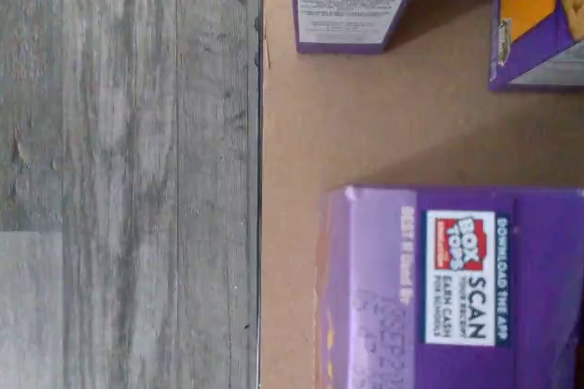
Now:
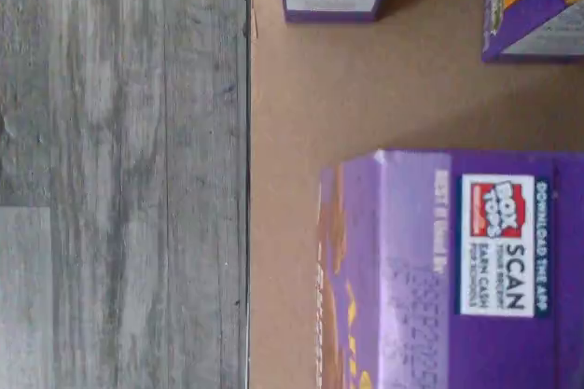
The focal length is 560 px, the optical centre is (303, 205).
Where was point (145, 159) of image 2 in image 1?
[156, 183]
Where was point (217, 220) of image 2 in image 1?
[227, 244]
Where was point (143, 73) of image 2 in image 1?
[155, 100]
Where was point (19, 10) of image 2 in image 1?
[34, 39]
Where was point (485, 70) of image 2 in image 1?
[492, 99]
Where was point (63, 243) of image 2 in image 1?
[75, 267]
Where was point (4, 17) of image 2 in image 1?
[19, 45]
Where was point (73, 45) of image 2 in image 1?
[87, 72]
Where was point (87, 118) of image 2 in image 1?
[100, 143]
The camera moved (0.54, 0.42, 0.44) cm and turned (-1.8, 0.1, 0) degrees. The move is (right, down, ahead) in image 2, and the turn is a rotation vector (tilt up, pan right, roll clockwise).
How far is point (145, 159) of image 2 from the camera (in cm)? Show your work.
In image 1: (156, 183)
Lens distortion: small
Corrected for the turn = (156, 183) rotated by (1.8, -0.1, 0) degrees = (155, 165)
Parallax in x = 155 - 145 = 10 px
Pixels from centre = 155 - 303 = -148 px
Depth = (focal length · move right - pixels from centre · move ahead) / parallax = (560 · 0.54 - (-148) · 0.44) / 10 = (302.4 - (-65.12)) / 10 = 367.52 / 10 = 36.8 cm
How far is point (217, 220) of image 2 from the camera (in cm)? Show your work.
In image 1: (227, 244)
Lens distortion: small
Corrected for the turn = (227, 244) rotated by (1.8, -0.1, 0) degrees = (226, 226)
Parallax in x = 226 - 217 = 9 px, too small to triangulate
Depth by eye ≈ 37.2 cm
